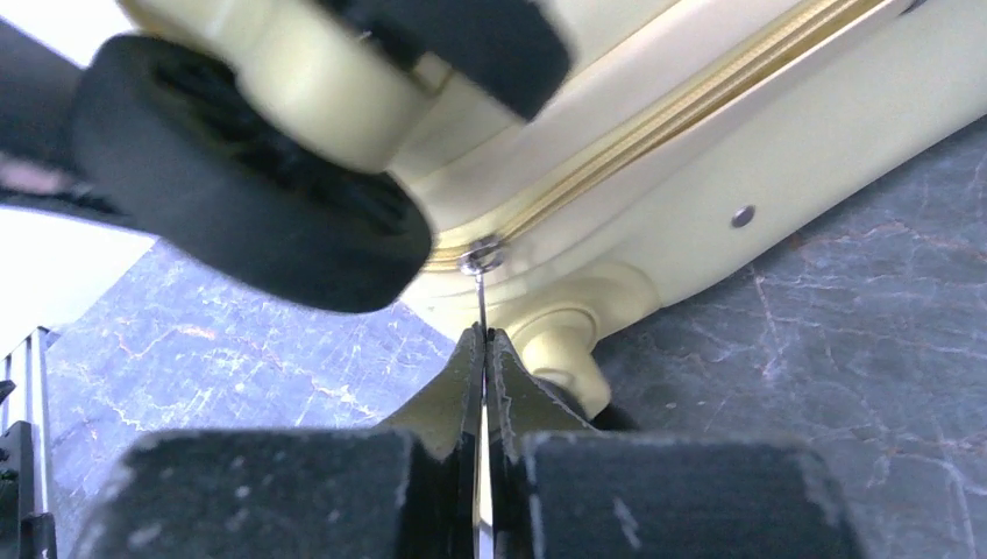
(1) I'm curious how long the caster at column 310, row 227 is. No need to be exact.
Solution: It comes to about 49 millimetres.
